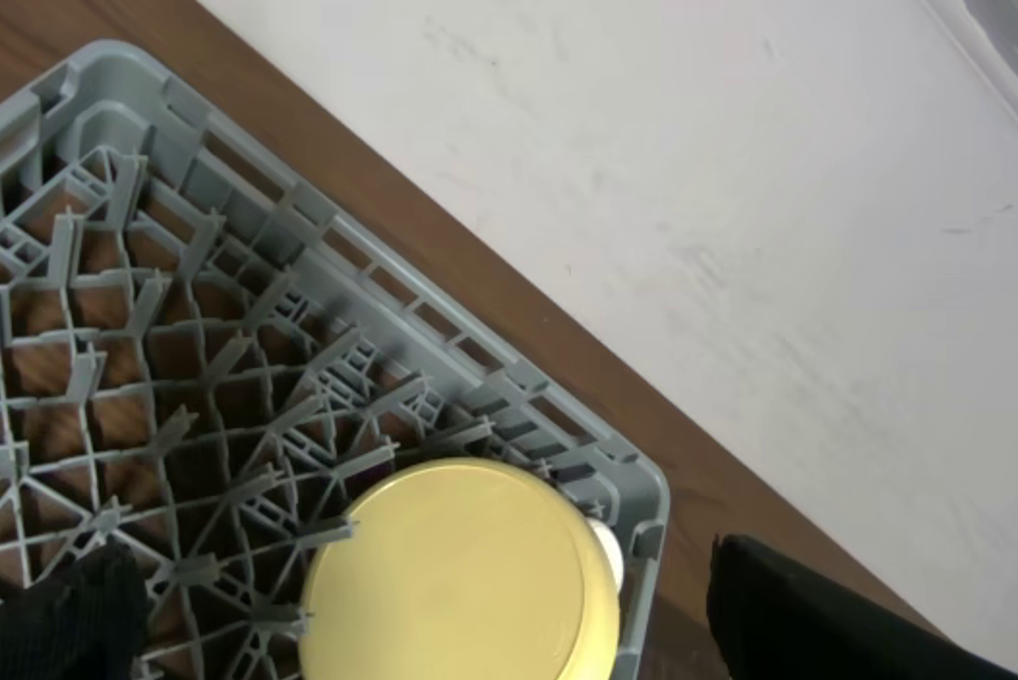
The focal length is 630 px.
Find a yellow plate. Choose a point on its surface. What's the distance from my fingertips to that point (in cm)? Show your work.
Where the fingertips would meet: at (413, 572), depth ≈ 9.5 cm
Yellow plate: at (463, 607), depth ≈ 33.3 cm
Ahead = object depth - fingertip depth = 33.3 - 9.5 = 23.8 cm
Right of the fingertips ≈ 2.4 cm
Down from the fingertips ≈ 10.3 cm
Straight-line distance = sqrt(ahead^2 + right^2 + down^2) = sqrt(23.8^2 + 2.4^2 + 10.3^2) = 26.0 cm
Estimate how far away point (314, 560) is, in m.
0.375
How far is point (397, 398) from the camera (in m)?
0.478
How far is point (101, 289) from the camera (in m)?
0.400
